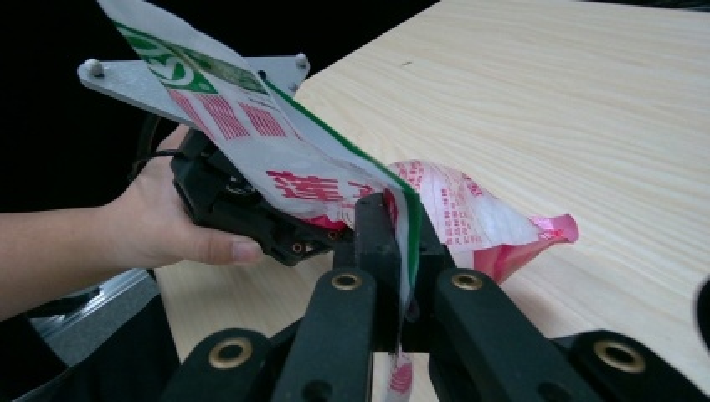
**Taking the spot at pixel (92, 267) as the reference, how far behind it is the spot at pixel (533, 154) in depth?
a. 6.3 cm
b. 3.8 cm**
a. 6.3 cm

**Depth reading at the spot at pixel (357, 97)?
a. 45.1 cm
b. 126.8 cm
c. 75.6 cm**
a. 45.1 cm

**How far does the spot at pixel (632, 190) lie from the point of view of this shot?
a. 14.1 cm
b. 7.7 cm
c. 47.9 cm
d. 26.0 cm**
d. 26.0 cm

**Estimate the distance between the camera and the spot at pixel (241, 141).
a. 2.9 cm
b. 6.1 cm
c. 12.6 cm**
c. 12.6 cm

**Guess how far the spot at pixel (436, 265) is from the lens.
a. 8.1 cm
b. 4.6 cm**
a. 8.1 cm

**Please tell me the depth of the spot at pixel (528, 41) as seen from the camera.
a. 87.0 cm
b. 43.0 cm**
b. 43.0 cm

